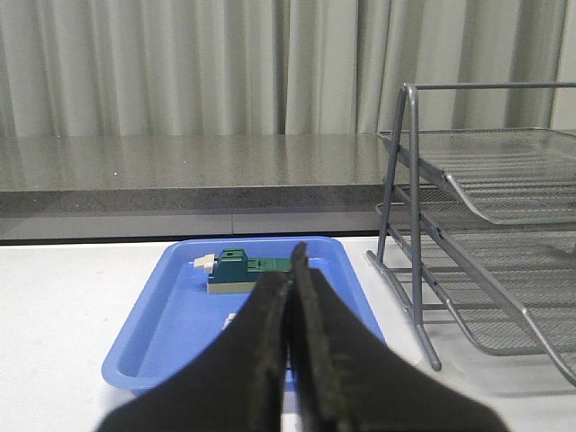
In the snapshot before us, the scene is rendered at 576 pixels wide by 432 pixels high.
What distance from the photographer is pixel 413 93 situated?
47.9 cm

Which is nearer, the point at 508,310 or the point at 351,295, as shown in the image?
the point at 508,310

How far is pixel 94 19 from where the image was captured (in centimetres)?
118.6

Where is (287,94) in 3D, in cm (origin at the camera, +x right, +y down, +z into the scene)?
(-0.3, -28.5, 124.5)

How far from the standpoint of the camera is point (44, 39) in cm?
120.8

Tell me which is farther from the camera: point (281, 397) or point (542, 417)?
point (542, 417)

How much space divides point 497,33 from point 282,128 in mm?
651

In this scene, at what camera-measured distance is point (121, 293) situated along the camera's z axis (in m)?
0.59

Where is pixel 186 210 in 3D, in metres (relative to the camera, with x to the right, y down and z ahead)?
(-0.173, 0.024, 0.748)

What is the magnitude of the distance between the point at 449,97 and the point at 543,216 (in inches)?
37.55

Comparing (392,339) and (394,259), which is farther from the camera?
(394,259)

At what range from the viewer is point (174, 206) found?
74.5 centimetres

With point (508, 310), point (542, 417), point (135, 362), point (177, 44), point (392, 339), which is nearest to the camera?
point (508, 310)

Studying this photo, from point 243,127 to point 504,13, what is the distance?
780 mm

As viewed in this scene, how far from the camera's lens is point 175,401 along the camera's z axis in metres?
0.06

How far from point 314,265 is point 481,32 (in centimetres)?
97.0

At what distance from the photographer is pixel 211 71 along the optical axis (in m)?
1.22

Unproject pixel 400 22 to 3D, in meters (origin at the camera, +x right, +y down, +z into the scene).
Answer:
(0.300, -0.466, 1.188)

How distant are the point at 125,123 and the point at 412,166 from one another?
96.9 centimetres

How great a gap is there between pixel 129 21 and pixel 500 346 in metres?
1.13

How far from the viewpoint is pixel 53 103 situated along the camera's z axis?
4.145 ft

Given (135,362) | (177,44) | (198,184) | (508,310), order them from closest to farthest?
1. (508,310)
2. (135,362)
3. (198,184)
4. (177,44)

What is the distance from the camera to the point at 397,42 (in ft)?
3.94
